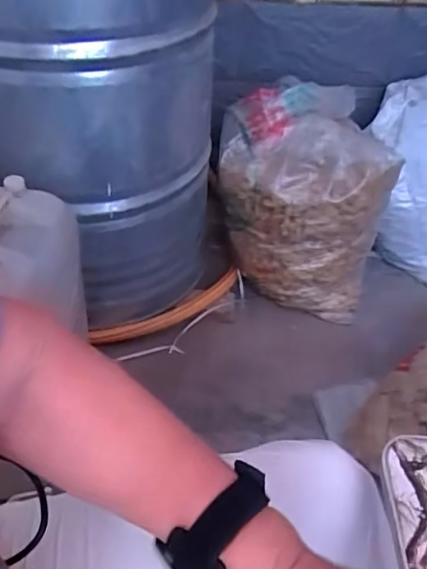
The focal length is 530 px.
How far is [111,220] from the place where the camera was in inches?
41.58

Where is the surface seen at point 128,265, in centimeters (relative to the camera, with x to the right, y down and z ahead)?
(-18.5, -4.1, 115.4)

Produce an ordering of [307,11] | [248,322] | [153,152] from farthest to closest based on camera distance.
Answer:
[307,11] → [248,322] → [153,152]

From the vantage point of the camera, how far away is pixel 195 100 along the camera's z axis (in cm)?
108.0

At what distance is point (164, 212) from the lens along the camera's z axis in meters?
1.155

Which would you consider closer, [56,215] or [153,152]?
[56,215]

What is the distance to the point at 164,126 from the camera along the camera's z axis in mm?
1019

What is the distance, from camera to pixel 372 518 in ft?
1.482

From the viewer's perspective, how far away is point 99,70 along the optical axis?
0.892 m

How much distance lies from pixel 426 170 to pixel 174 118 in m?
0.678

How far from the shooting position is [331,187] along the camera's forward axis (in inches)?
44.50

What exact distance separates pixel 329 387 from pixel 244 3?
1162mm

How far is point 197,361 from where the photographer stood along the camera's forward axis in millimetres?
1205

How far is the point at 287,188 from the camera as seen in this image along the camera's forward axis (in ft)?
3.754

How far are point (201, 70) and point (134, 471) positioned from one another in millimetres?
952

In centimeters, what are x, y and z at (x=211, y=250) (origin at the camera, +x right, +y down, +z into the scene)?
(-0.8, -10.3, 161.6)

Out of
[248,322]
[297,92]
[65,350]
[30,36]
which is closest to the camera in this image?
[65,350]

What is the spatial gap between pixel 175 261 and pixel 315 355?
0.389 metres

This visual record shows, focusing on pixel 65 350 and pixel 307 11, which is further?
pixel 307 11

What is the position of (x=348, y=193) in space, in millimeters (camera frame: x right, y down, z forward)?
(284, -193, 1120)

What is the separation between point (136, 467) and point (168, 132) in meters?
0.845

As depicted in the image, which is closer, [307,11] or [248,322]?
[248,322]

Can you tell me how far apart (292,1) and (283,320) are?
3.042 feet
